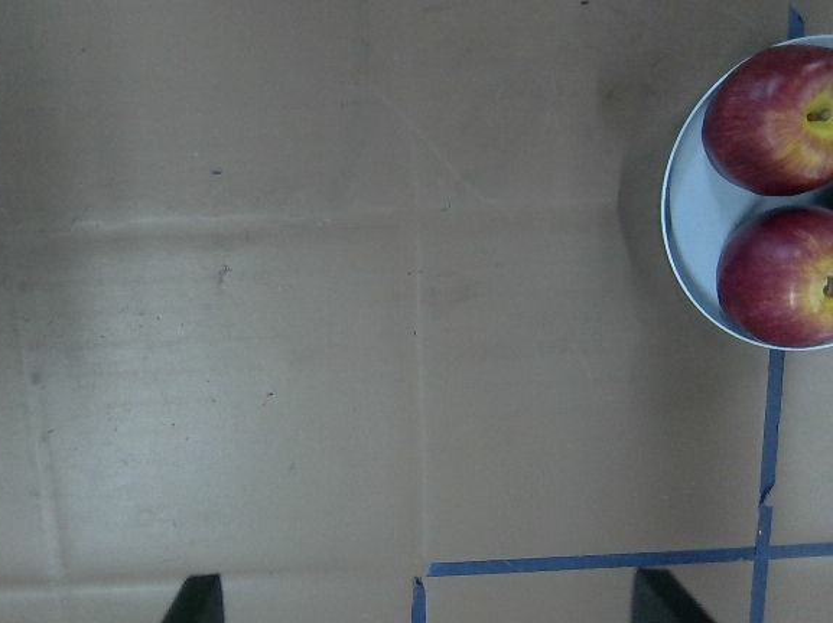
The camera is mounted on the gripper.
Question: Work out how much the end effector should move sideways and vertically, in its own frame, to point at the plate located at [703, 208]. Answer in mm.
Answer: right by 185 mm; up by 117 mm

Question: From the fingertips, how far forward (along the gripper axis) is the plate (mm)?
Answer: around 259 mm

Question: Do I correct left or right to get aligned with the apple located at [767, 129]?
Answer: right

